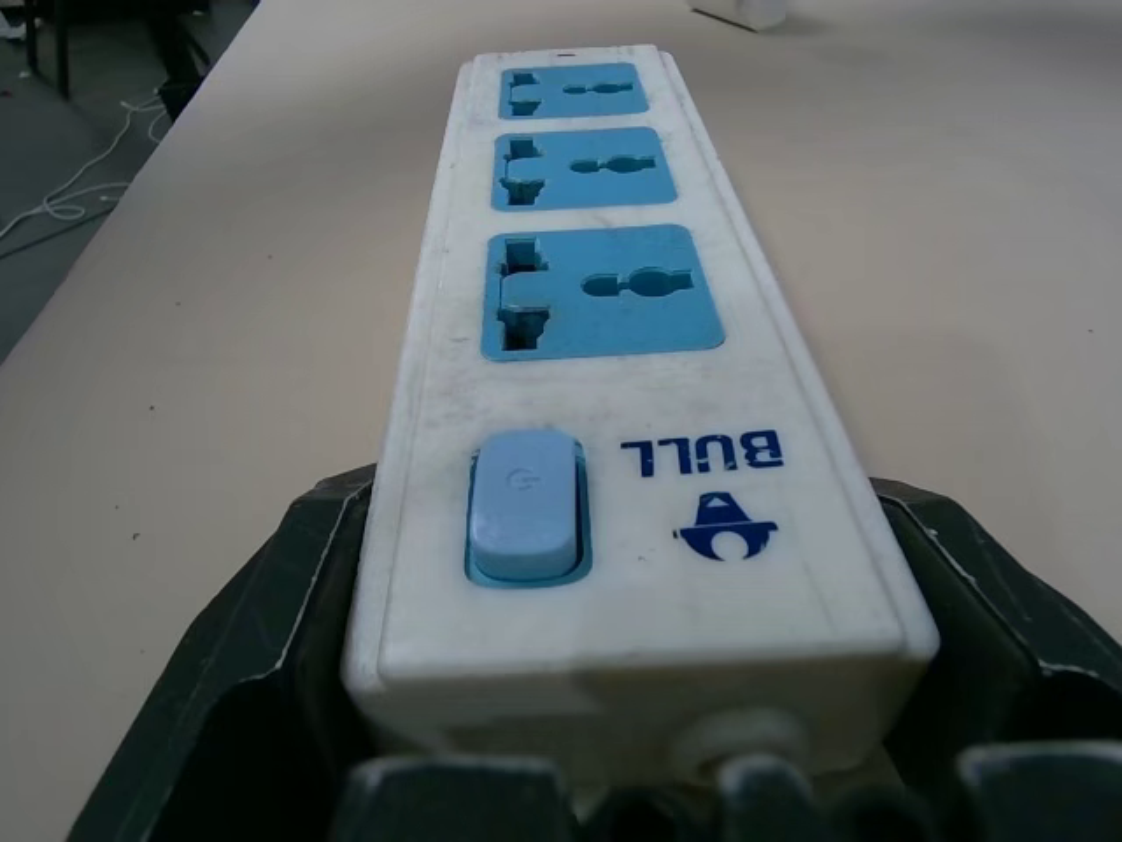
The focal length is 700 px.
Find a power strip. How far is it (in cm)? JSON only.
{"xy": [633, 574], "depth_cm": 6.5}
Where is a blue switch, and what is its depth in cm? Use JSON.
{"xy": [528, 509], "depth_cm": 6.6}
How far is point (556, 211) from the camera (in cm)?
11.4
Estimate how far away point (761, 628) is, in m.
0.06
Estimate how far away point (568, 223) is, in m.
0.11
